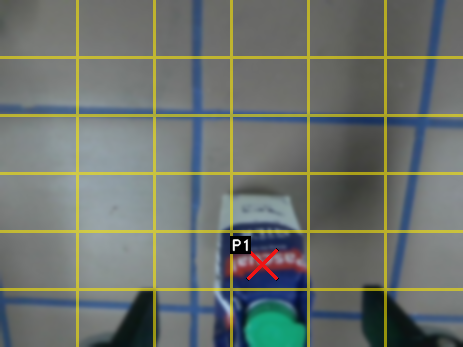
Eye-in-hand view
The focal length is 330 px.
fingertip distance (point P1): 2.1 inches
